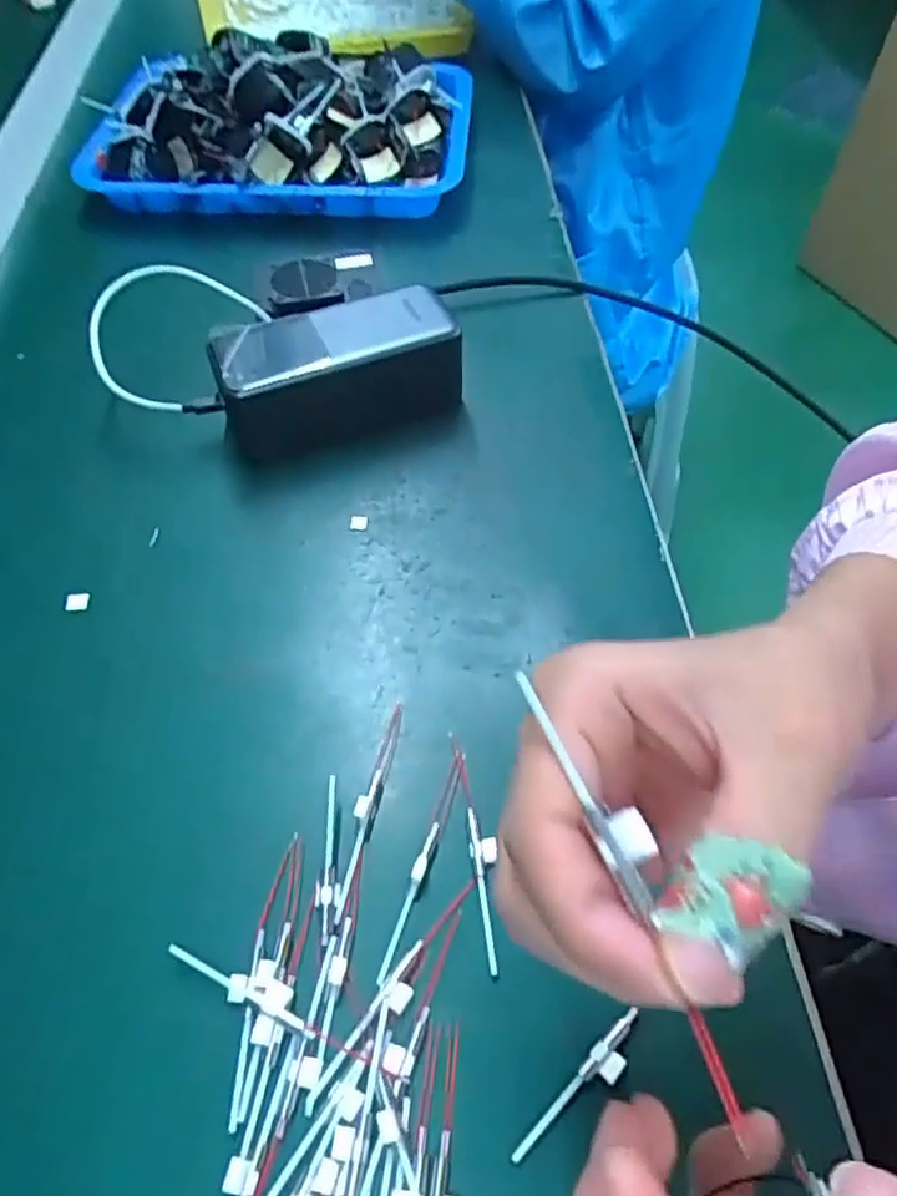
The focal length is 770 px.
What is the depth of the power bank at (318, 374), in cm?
42.5
